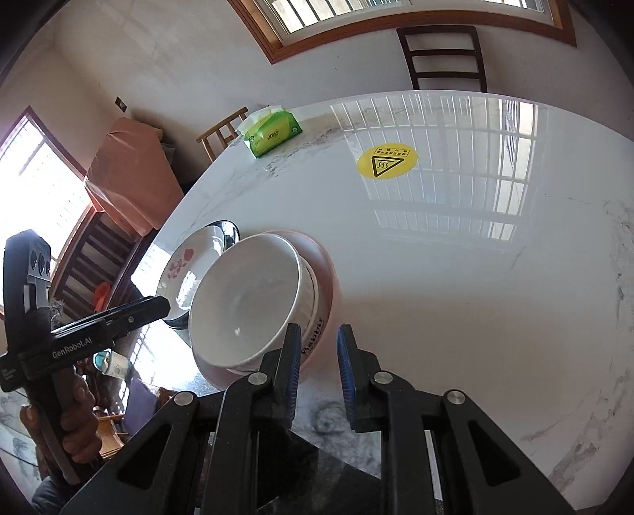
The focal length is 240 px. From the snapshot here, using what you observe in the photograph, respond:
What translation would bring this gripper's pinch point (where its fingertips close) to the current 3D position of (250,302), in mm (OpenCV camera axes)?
(-59, -7, 81)

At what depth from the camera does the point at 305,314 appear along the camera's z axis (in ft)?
0.489

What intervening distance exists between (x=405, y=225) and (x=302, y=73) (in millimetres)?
1196

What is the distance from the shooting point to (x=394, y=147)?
341mm

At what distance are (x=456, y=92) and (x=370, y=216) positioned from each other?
428 millimetres

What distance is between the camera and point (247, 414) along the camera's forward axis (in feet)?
0.203

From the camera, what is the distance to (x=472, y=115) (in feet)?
1.028

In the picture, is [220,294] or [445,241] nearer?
[220,294]

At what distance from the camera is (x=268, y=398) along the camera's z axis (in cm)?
7.4

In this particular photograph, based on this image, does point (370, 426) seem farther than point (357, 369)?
No

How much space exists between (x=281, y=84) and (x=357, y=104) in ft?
2.915

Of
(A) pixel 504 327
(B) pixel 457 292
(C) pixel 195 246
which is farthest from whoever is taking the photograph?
(C) pixel 195 246

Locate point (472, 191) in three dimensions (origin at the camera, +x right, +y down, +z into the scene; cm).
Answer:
(19.1, -9.4, 24.2)

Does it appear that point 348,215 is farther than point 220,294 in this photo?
Yes

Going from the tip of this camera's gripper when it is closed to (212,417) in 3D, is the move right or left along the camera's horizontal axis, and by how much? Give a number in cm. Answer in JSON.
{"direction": "left", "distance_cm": 3.5}

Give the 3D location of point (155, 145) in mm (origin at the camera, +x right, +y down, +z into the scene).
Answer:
(-1429, -1102, 1640)

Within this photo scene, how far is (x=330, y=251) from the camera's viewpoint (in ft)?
0.938

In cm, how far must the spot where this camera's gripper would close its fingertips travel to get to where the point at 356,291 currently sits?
12.2

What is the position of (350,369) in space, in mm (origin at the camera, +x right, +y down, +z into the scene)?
(13, 38, 87)

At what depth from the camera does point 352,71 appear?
0.862 meters

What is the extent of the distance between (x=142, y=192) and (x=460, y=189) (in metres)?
2.285

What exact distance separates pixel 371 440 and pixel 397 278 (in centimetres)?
15.4

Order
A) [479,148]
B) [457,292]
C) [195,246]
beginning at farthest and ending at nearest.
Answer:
[195,246]
[479,148]
[457,292]

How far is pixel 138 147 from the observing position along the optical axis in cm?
154.0

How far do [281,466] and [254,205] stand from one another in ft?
1.294

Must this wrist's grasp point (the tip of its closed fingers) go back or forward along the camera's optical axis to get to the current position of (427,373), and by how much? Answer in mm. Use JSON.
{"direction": "forward", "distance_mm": 45}

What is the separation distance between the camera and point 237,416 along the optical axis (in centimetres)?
6.0
